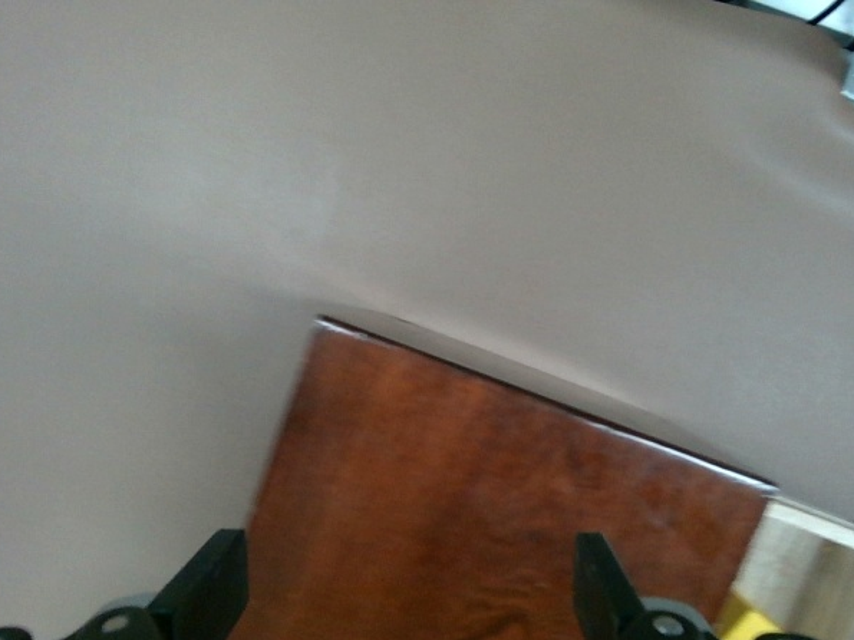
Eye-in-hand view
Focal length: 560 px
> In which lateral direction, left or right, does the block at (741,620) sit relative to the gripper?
right
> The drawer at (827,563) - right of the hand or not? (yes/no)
yes
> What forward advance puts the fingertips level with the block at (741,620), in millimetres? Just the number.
185
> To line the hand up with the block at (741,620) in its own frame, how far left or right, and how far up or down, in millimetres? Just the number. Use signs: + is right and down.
[203, 131]
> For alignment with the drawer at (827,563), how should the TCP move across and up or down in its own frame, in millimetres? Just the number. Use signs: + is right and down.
[273, 103]
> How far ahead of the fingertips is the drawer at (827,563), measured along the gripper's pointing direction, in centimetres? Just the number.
20.8
